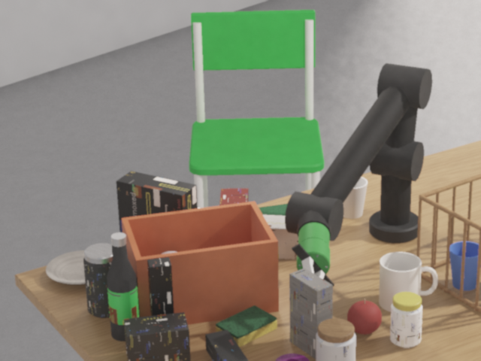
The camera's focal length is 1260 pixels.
straight-line distance the bottle at <121, 287> to the sponge at <248, 325> (feet) ... 0.9
dist the cup at <468, 265> to the mug at <401, 277> (feet) ... 0.6
the cup at <468, 265> camera distance (feet) ... 9.0
